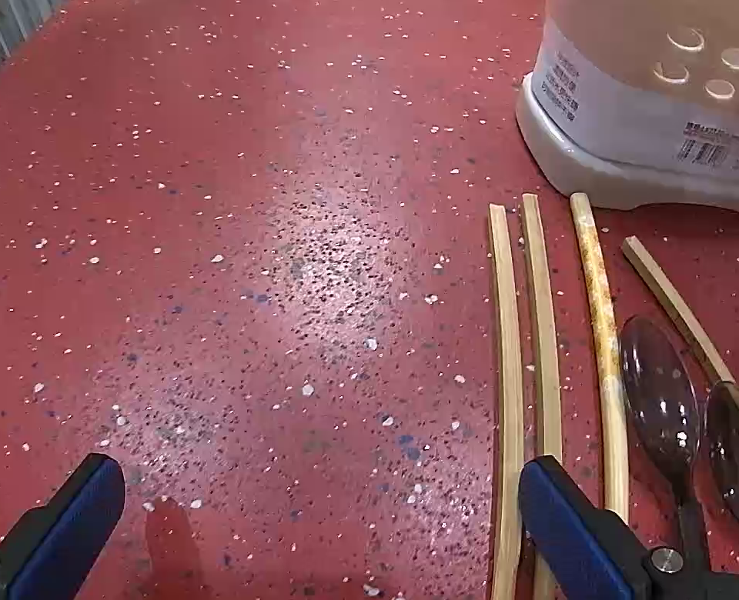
The surface at x=318, y=474 lies at roughly 123mm from the camera.
The distance between the lens and the surface at x=328, y=475 is 123mm.
The camera is separated from the surface at x=90, y=98 by 210mm.
